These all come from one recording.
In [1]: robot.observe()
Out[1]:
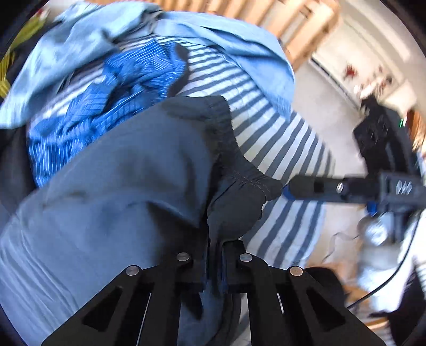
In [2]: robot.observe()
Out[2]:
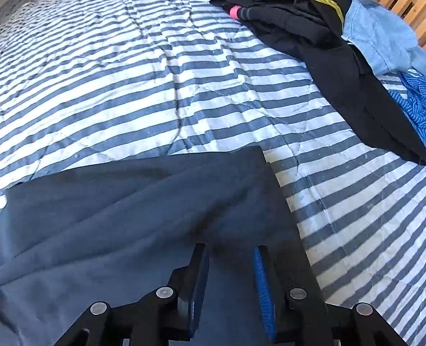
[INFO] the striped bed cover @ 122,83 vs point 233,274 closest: point 233,274
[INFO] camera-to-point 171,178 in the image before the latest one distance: 11 centimeters
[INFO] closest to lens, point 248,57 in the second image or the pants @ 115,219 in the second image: the pants @ 115,219 in the second image
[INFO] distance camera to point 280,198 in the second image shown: 14 centimeters
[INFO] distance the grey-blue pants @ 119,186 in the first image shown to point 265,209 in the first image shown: 14 centimeters
